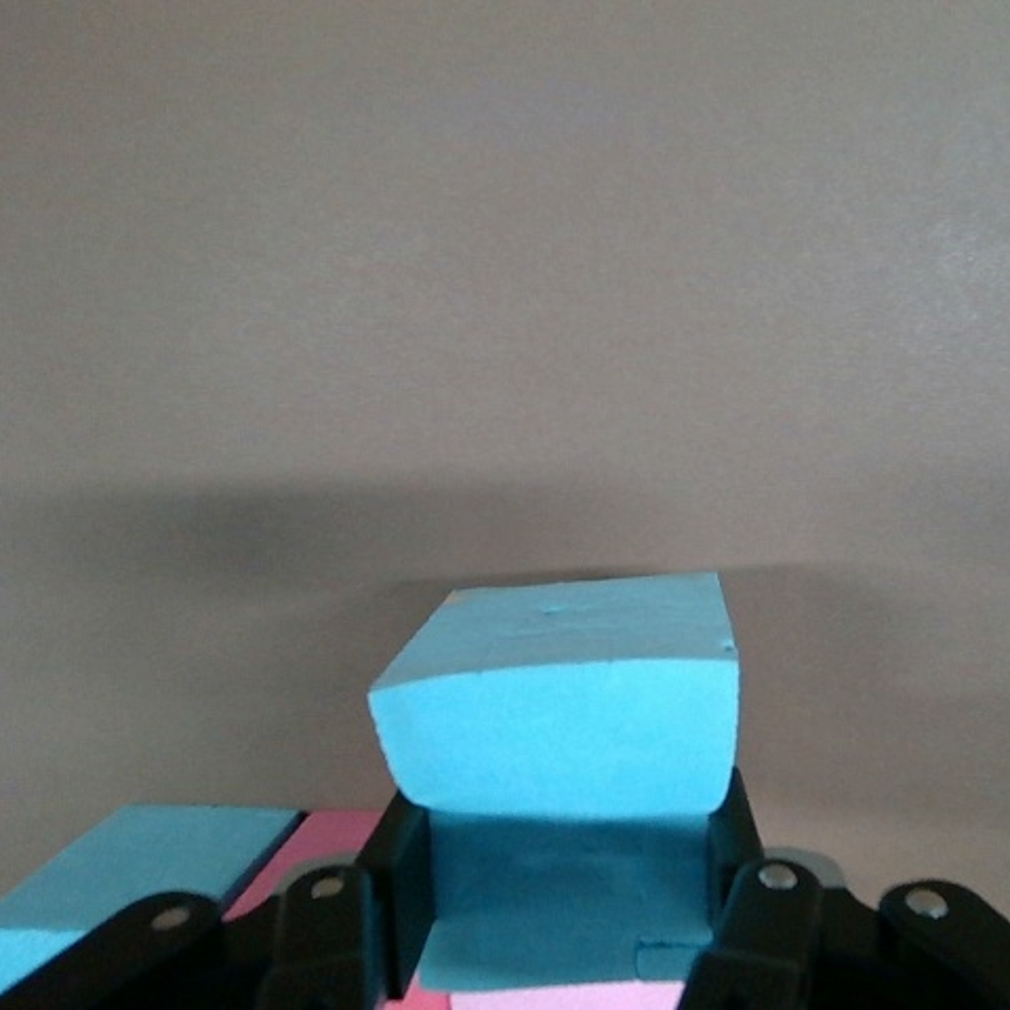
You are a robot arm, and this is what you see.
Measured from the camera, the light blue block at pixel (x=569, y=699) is 13.1 centimetres away.
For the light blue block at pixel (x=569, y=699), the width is 6.0 centimetres.
